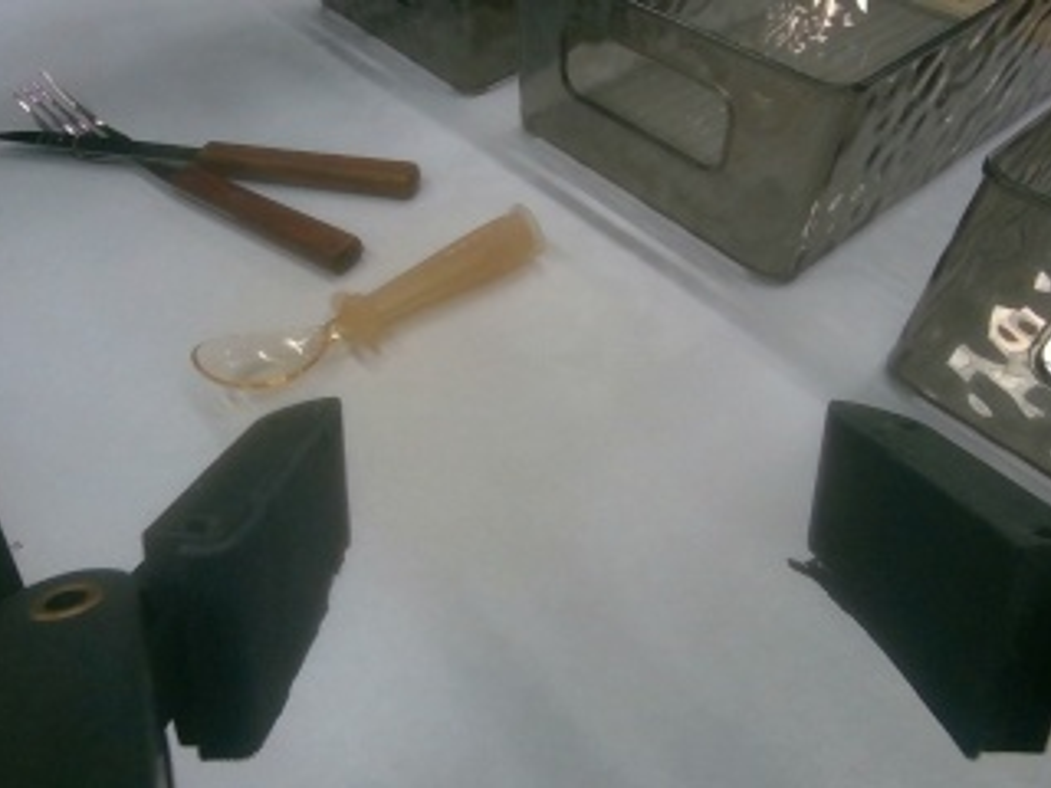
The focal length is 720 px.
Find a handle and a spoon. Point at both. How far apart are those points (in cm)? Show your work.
Handle: pixel (504, 244), depth ≈ 25.9 cm
Spoon: pixel (261, 359), depth ≈ 24.4 cm
Offset across the image ≈ 9.3 cm
Depth offset = 25.9 - 24.4 = 1.5 cm
Straight-line distance = √(offset across the image² + depth offset²) = √(9.3² + 1.5²) = 9.4 cm
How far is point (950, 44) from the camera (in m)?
0.226
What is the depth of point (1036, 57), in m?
0.290
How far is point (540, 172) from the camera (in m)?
0.310
